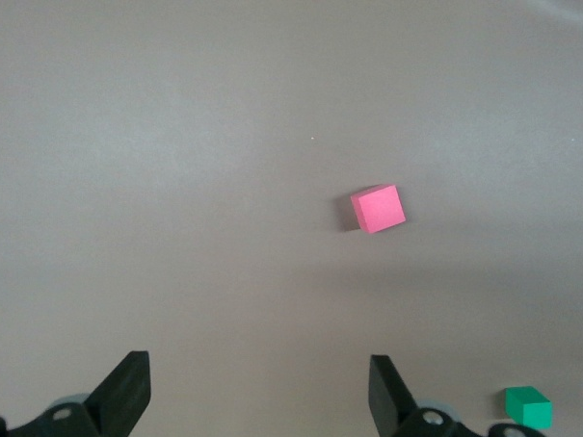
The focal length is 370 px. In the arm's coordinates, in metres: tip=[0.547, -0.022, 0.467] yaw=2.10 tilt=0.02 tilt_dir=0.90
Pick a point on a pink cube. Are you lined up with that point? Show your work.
Pink cube: pixel (378, 207)
Going straight down, the gripper lands at: (275, 241)
Gap right in the picture ≈ 0.158 m
Gap up in the picture ≈ 0.057 m
Picture right, in the arm's axes = (cos(yaw), sin(yaw)) = (cos(2.10), sin(2.10)) = (-0.505, 0.863)
Picture up, in the arm's axes = (-sin(yaw), cos(yaw)) = (-0.863, -0.505)
Move = gap right × picture right + gap up × picture up = 0.158 × (-0.505, 0.863) + 0.057 × (-0.863, -0.505) = (-0.129, 0.108) m
Goal = tip + move = (0.547, -0.022) + (-0.129, 0.108) = (0.418, 0.086) m
Distance to move = √((-0.129)² + 0.108²) = 0.168 m
Lined up (within 0.02 m)? 0.168 ≥ 0.02, so no
